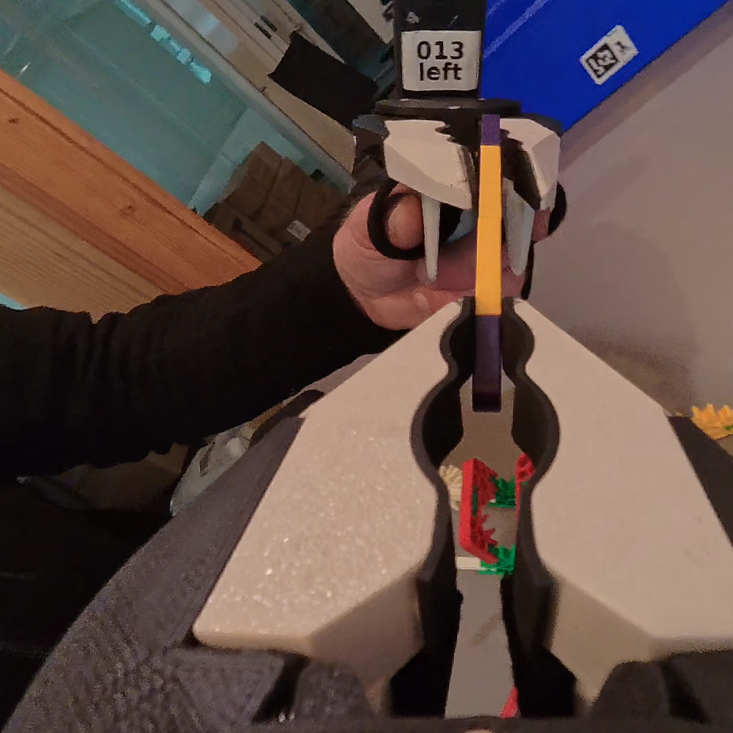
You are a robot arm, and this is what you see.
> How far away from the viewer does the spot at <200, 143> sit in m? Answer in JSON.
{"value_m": 4.061}
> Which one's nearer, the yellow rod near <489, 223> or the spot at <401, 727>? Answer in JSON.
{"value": "spot at <401, 727>"}
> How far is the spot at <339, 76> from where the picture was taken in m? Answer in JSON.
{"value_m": 2.504}
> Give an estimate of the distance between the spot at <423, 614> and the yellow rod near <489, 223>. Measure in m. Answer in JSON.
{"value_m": 0.110}
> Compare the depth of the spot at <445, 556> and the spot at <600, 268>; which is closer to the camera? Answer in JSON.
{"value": "spot at <445, 556>"}
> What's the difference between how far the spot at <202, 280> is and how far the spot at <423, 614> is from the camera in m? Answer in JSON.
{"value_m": 0.824}
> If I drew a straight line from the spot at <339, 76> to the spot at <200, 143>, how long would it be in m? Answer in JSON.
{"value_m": 1.815}
